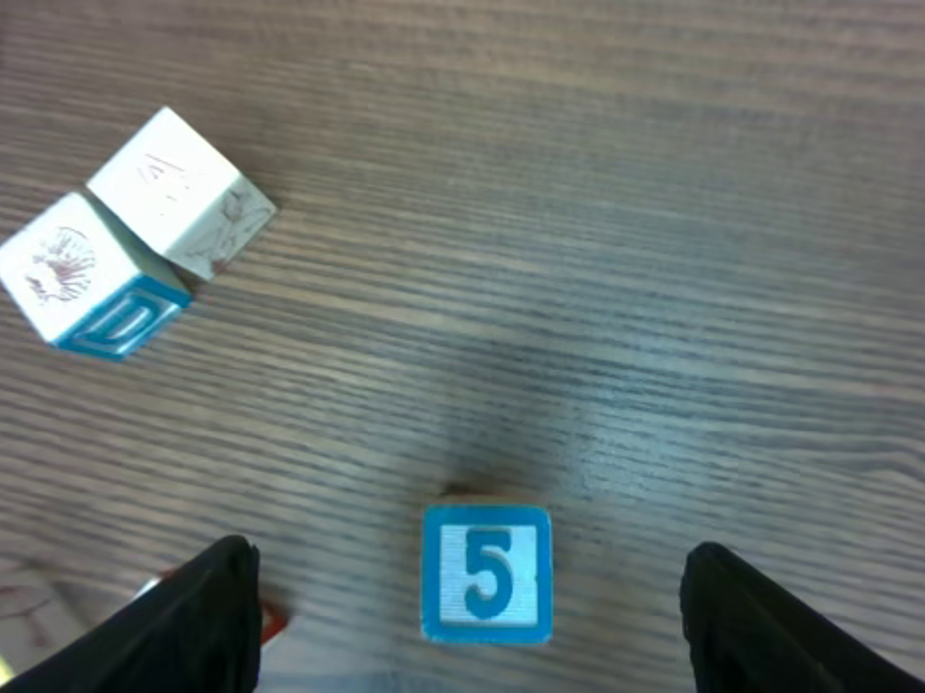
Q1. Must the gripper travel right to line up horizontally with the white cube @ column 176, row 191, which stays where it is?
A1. no

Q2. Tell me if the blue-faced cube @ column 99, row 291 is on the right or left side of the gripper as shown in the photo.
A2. left

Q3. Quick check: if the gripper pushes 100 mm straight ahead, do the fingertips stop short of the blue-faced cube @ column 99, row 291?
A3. no

